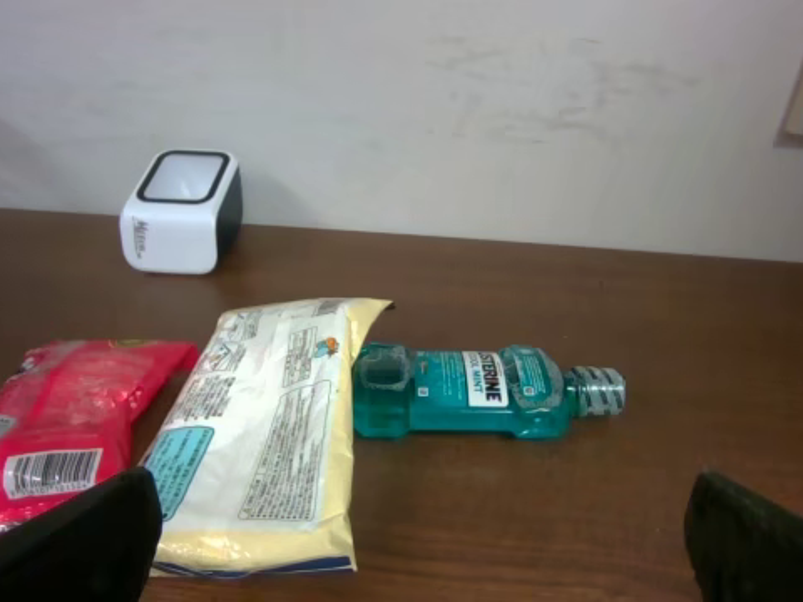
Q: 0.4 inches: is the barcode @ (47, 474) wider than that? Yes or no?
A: yes
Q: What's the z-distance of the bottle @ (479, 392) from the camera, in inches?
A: about 13.1 inches
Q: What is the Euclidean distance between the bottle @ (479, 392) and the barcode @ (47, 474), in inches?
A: about 9.1 inches
